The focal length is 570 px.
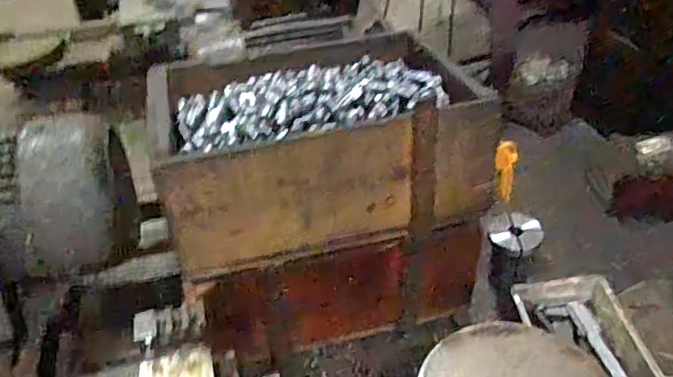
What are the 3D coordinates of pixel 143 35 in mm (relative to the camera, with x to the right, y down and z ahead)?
(-367, -291, 1083)

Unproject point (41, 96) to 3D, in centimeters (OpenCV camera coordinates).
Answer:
(-62.9, -19.7, 121.1)

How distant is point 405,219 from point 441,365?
16.3 cm

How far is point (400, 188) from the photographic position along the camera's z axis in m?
0.62

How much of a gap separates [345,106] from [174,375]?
0.32m

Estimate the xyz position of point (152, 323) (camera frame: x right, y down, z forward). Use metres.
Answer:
(-0.181, 0.133, 0.559)

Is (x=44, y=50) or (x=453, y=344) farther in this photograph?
(x=44, y=50)

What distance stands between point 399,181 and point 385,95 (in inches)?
3.91

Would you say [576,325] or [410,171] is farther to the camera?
[576,325]

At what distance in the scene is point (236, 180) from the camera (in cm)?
57.2

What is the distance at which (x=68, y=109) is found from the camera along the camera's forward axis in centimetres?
122.9

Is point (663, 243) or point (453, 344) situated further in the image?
point (663, 243)

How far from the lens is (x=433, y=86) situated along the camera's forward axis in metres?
0.67

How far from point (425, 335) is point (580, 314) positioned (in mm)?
202

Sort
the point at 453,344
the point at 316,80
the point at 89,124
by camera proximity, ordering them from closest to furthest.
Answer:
the point at 453,344, the point at 316,80, the point at 89,124

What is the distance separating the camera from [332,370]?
27.94 inches

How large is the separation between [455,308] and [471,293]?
3.0 centimetres

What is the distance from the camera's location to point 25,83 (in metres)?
1.20

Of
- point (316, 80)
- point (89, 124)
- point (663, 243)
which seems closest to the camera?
point (316, 80)

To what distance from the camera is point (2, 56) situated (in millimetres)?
1178

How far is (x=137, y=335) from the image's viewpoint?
1.799 feet

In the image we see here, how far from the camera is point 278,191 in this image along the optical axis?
57.8 centimetres

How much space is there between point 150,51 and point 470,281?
2.431 feet
